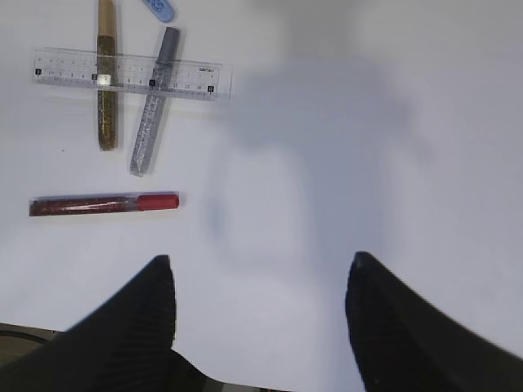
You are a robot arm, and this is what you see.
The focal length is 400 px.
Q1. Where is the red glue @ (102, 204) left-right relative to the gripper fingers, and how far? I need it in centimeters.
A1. left by 13.3

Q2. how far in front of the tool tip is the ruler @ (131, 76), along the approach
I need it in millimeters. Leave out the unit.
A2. 262

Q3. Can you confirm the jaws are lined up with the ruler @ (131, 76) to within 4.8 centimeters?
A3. No.

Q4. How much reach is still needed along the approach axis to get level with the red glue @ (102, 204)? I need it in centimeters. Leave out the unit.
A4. 21.3

